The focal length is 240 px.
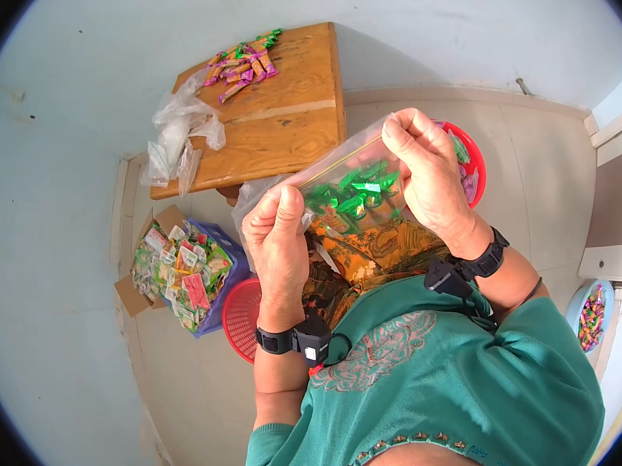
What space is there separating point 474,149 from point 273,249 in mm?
815

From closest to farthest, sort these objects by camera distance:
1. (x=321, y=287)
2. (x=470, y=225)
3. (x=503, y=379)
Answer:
(x=503, y=379) → (x=470, y=225) → (x=321, y=287)

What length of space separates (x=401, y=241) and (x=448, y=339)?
22.7 cm

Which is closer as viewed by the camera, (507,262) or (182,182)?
(507,262)

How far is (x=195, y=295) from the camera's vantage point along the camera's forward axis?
0.808 meters

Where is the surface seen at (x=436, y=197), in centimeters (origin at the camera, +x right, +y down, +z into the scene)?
(11.0, -3.1, 18.8)

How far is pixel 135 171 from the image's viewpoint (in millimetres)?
1316

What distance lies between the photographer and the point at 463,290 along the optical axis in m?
0.244

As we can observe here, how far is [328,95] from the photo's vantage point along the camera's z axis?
0.470 metres

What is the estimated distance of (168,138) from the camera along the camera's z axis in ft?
1.780

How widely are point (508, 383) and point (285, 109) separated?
60.2 centimetres

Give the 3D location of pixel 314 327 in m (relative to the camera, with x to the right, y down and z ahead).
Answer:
(0.003, 0.106, 0.254)

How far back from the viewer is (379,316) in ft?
1.103

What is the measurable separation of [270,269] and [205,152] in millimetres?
460

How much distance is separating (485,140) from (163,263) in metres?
1.477

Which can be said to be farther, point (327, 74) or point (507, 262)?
point (327, 74)

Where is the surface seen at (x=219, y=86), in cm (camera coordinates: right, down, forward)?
(-27.6, -43.3, 57.5)

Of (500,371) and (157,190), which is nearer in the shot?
(500,371)

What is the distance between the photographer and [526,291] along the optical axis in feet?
0.677

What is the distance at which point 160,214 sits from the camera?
102.9cm

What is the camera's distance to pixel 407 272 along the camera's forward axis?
0.404 meters

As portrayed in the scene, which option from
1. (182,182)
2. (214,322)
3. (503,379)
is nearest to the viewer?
(503,379)

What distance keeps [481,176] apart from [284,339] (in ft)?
2.644
